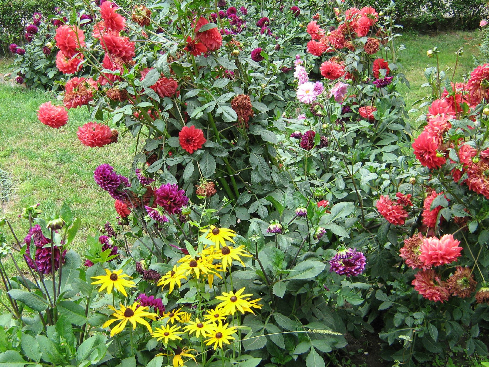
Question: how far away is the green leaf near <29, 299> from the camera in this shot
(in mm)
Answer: 1206 mm

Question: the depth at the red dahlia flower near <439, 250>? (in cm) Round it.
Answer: 134 cm

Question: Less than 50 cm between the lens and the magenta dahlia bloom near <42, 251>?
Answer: No

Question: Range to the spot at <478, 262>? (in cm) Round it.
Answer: 143 cm

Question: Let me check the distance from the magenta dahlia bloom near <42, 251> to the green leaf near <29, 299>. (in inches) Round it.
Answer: 4 in

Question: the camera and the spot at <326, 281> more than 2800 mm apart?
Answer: No

